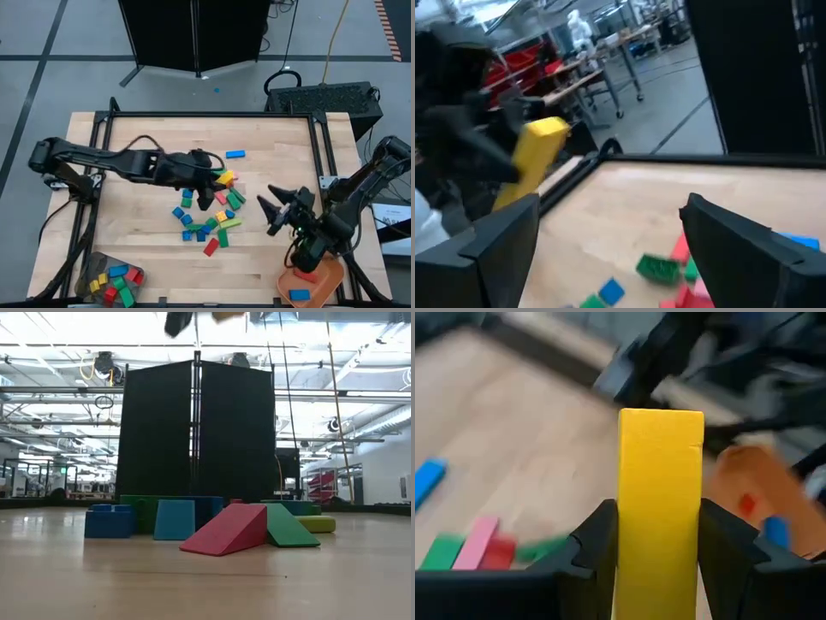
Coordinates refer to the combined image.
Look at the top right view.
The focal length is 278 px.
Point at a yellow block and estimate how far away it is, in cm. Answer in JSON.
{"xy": [533, 154], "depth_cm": 19.2}
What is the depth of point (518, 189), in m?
0.200
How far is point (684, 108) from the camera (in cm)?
334.3
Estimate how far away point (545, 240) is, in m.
0.643
